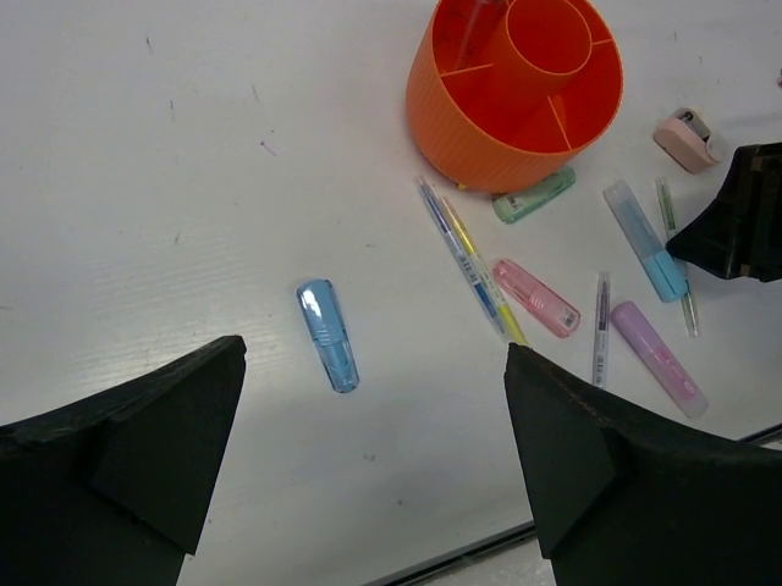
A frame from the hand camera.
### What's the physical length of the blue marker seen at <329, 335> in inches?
about 3.4 in

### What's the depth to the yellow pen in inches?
about 15.5 in

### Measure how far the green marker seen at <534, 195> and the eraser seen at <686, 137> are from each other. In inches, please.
about 6.7 in

